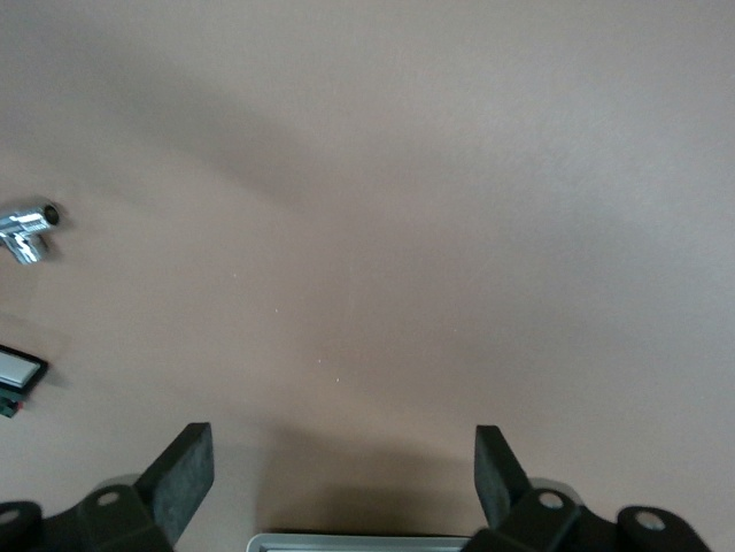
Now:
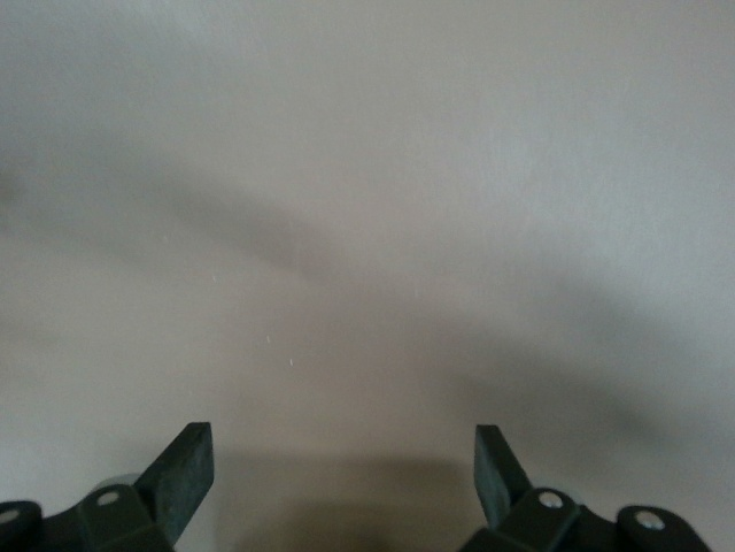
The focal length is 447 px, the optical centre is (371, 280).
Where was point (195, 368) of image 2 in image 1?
[251, 380]
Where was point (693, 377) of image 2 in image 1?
[677, 404]
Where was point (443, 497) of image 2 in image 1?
[454, 485]
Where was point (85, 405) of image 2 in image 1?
[150, 404]
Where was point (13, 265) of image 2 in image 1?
[91, 288]
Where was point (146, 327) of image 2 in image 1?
[210, 345]
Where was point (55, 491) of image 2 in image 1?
[119, 469]
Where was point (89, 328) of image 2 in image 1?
[157, 343]
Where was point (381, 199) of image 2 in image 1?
[435, 252]
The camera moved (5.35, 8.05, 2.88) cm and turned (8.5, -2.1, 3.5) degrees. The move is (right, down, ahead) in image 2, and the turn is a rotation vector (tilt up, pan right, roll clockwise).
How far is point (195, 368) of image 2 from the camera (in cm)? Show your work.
Same point in image 1: (251, 380)
Lens distortion: small
Corrected for the turn = (251, 380) rotated by (-8.5, 2.1, -3.5) degrees = (272, 458)
Disparity in y = 458 - 368 = 90 px
Pixels from centre = 458 - 280 = 178 px
Depth = (focal length * move down - pixels from centre * move ahead) / disparity = (447 * 8.05 - 178 * 2.88) / 90 = (3598.35 - 512.64) / 90 = 3085.71 / 90 = 34.3 cm
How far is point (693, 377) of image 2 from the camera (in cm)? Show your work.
Same point in image 1: (677, 404)
Lens distortion: small
Corrected for the turn = (677, 404) rotated by (-8.5, 2.1, -3.5) degrees = (729, 462)
Disparity in y = 462 - 377 = 85 px
Pixels from centre = 462 - 280 = 182 px
Depth = (focal length * move down - pixels from centre * move ahead) / disparity = (447 * 8.05 - 182 * 2.88) / 85 = (3598.35 - 524.16) / 85 = 3074.19 / 85 = 36.2 cm
